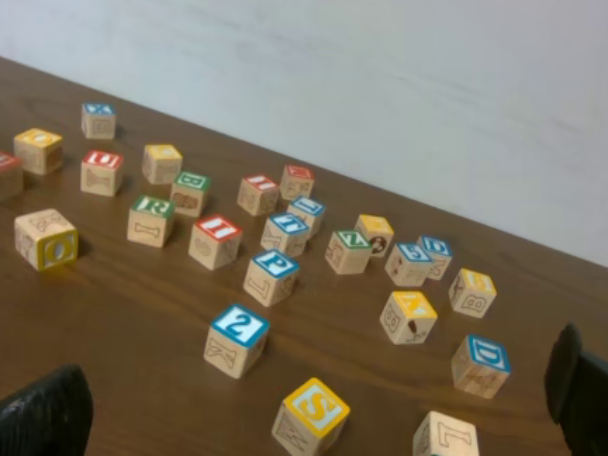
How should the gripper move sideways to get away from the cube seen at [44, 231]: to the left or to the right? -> right
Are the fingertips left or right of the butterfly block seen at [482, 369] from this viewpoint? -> left
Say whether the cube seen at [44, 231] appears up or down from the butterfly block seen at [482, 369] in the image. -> up
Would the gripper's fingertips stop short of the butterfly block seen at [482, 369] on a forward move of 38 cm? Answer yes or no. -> No.
